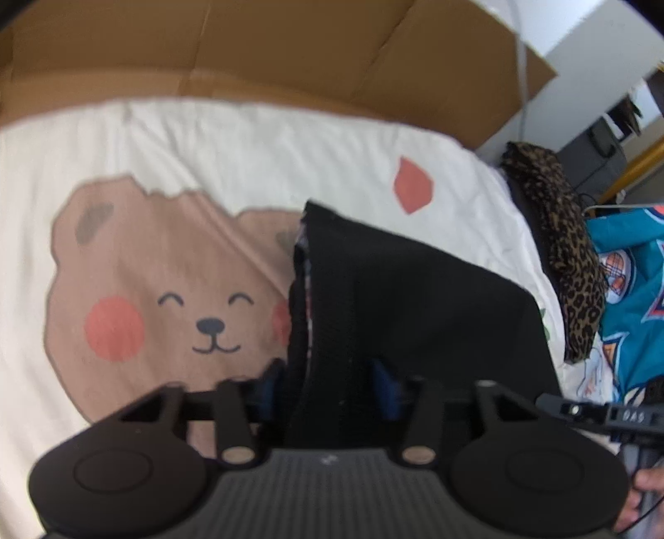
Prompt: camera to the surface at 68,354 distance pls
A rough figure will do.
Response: 119 mm.

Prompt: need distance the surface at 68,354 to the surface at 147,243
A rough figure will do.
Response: 82 mm.

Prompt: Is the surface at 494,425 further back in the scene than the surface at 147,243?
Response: Nope.

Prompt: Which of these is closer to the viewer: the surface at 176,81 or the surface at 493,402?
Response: The surface at 493,402.

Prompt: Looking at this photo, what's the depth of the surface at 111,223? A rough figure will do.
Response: 154 mm.

